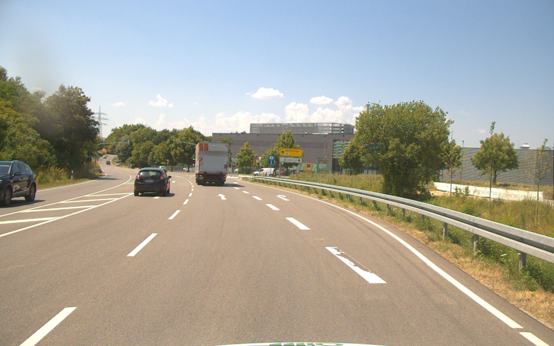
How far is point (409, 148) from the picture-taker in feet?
109

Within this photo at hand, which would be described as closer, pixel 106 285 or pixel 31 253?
pixel 106 285

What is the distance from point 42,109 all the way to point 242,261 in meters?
48.8

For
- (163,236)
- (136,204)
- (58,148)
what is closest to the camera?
(163,236)

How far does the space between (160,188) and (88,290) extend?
18349 mm

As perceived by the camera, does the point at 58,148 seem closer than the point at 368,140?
No

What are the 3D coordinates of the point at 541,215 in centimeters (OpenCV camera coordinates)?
(1216, 201, 2180)

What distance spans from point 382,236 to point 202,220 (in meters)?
5.43

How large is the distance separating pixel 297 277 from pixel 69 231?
6.82 metres

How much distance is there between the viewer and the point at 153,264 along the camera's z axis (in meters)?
7.43

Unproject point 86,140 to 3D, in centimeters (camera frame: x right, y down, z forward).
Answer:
(-2391, -346, 5718)

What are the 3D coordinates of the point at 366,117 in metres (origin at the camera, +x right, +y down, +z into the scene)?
(6.59, -3.87, 36.03)

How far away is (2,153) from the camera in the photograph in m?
34.4

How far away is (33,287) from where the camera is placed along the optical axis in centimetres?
586

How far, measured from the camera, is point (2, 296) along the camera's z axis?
5497 mm

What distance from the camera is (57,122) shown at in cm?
5081

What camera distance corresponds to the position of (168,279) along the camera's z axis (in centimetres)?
646

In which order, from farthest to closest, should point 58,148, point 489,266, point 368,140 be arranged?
point 58,148 → point 368,140 → point 489,266

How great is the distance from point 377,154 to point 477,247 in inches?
1179

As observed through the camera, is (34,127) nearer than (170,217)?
No

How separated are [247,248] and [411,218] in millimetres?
7335

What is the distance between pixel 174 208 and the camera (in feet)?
58.2

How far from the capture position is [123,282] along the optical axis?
246 inches
